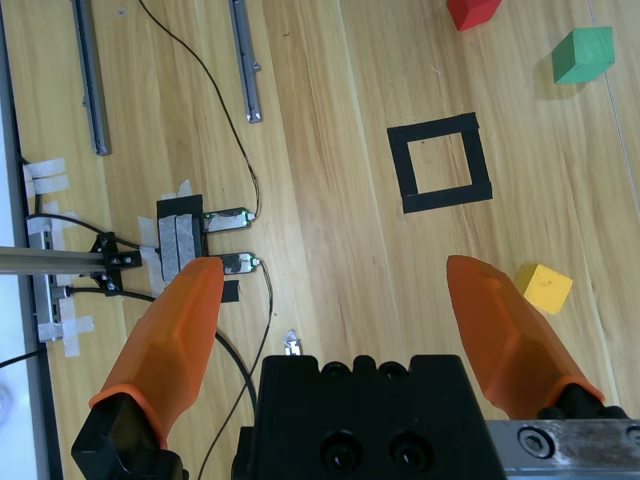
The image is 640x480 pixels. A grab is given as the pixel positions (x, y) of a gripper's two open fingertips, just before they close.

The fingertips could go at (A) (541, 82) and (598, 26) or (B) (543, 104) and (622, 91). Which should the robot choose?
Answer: A

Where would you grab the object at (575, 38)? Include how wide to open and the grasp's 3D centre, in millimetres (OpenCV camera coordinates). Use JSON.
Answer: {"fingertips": [[548, 40], [605, 83]], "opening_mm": 79, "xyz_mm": [288, -209, 434]}

